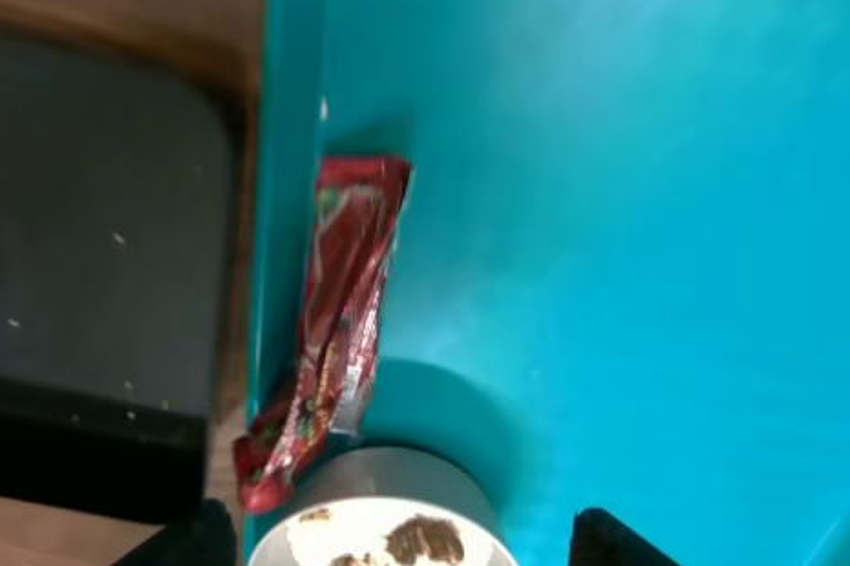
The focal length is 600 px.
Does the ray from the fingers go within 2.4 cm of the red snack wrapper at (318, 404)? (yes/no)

no

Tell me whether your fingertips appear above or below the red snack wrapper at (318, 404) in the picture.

below

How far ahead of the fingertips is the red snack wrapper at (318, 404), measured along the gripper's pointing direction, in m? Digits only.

0.109

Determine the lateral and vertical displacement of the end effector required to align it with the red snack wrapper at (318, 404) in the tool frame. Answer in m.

0.030 left and 0.049 down

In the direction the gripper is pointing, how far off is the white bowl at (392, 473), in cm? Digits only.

12.3

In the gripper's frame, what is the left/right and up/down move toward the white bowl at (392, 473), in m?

0.004 left and 0.093 down

